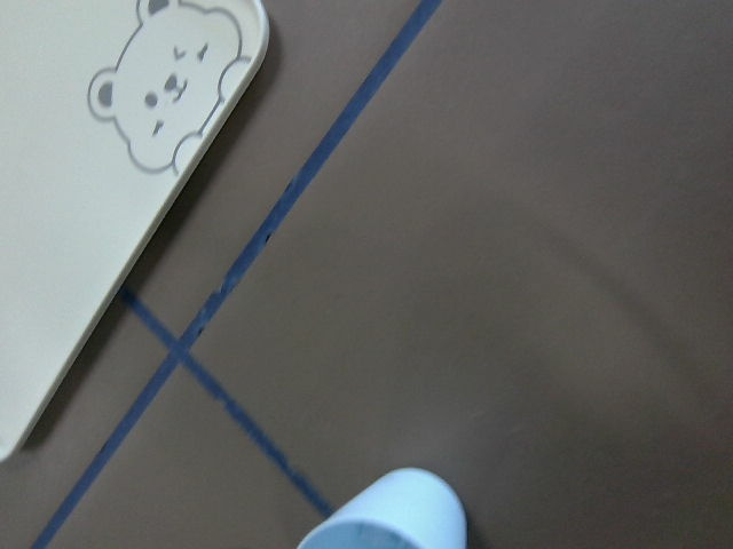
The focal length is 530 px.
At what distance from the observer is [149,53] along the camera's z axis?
0.35 m

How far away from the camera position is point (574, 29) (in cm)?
26.6

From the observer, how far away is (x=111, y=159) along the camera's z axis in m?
0.36

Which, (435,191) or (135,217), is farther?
(135,217)

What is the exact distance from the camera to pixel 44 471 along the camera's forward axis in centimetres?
38.2

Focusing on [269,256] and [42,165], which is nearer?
[269,256]

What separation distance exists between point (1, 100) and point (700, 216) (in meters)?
0.46

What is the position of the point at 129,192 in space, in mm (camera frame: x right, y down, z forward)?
(-158, -53, 352)

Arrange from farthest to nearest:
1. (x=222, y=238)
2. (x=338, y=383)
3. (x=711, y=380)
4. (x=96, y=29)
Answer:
(x=96, y=29) > (x=222, y=238) > (x=338, y=383) > (x=711, y=380)

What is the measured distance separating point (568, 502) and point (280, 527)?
0.17 metres

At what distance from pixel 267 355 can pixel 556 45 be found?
0.23 m

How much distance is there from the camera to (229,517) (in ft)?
1.10

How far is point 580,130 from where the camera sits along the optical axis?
0.27m

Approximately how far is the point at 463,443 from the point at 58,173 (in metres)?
0.33

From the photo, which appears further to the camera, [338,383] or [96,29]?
[96,29]

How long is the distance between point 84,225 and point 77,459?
16.4cm

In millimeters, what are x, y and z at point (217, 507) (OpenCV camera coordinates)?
(-96, 149, 337)

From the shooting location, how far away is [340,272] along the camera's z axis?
12.10 inches

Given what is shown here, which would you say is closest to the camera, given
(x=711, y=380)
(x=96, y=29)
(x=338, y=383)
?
(x=711, y=380)

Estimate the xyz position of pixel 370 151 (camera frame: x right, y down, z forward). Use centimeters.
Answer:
(0.1, -6.9, 30.1)

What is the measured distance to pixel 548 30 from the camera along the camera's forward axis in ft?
0.89

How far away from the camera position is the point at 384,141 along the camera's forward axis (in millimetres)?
298

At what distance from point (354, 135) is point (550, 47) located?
0.11 metres
